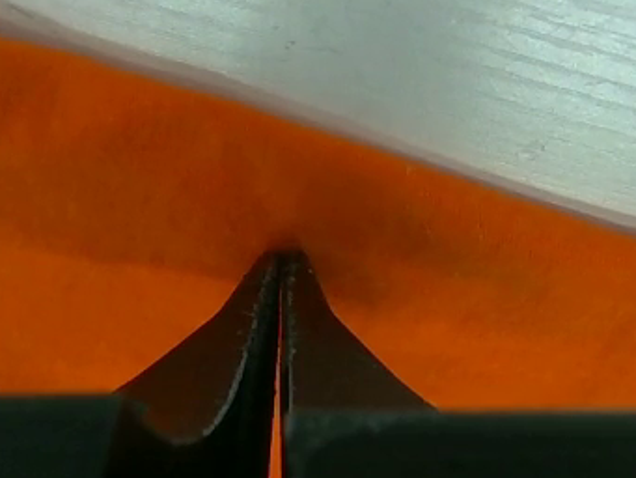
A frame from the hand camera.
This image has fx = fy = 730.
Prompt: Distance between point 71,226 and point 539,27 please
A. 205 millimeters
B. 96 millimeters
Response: B.

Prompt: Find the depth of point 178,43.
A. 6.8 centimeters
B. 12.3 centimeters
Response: B.

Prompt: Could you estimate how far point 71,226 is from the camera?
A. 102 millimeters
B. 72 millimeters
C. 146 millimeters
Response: C.

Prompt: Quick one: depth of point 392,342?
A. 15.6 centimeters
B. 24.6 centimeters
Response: A.

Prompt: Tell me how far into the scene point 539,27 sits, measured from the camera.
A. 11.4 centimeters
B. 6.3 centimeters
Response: A.

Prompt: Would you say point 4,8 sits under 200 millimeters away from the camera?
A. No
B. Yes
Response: B.

